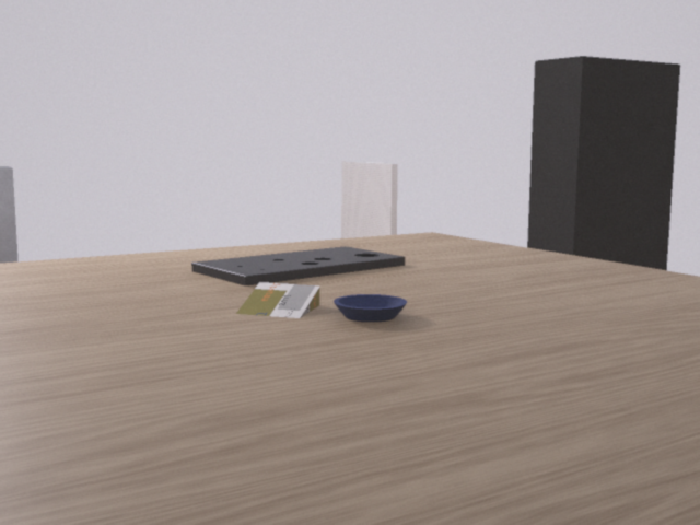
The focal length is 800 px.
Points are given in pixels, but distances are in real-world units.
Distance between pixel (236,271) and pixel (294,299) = 150 millimeters
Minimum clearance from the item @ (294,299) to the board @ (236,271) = 78 millimeters
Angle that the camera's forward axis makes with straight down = 81°
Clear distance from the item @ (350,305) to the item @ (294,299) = 24 millimeters
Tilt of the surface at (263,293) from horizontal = 18°
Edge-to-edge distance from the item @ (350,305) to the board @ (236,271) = 151 millimeters
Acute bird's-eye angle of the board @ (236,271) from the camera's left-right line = 39°
